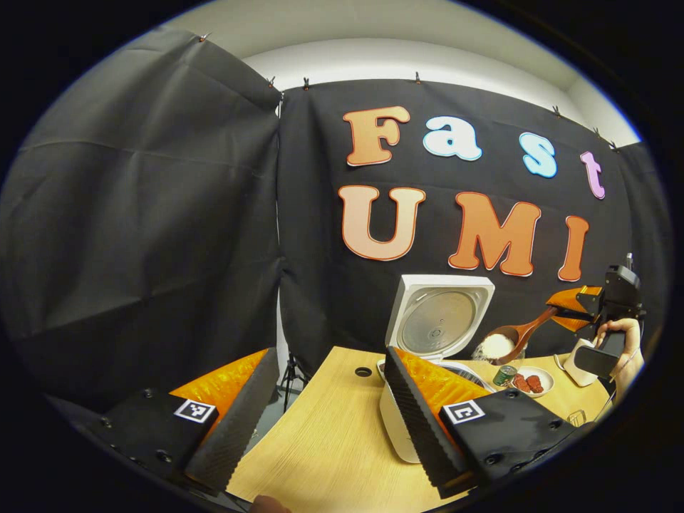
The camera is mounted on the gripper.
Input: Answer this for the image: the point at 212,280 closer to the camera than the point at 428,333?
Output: Nope
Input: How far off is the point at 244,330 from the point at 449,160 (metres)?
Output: 0.999
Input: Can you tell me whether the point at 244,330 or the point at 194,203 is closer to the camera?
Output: point at 194,203
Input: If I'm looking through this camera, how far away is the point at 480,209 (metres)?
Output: 0.650
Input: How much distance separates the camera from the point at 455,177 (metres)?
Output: 0.662
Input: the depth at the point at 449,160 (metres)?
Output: 0.659
